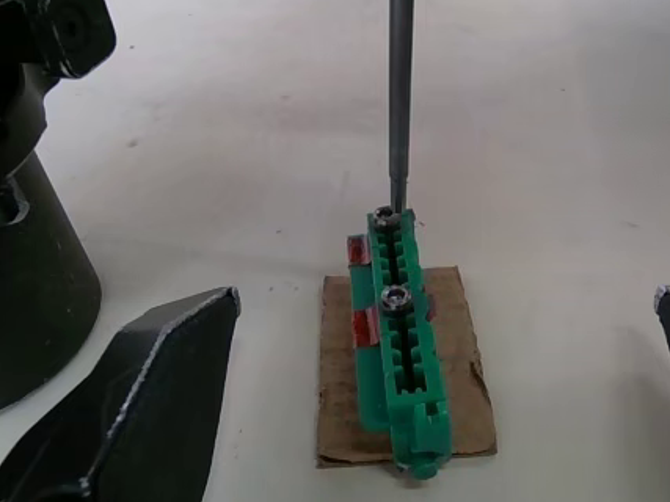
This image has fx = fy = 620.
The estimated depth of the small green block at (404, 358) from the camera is 9.4cm.
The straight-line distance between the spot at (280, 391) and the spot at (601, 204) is 7.9cm.
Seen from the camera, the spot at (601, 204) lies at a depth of 12.7cm.
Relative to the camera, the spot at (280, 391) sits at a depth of 10.3cm.
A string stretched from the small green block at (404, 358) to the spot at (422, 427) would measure 1.5cm.
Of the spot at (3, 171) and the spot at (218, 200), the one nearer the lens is the spot at (3, 171).
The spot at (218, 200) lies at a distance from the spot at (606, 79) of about 11.2cm.
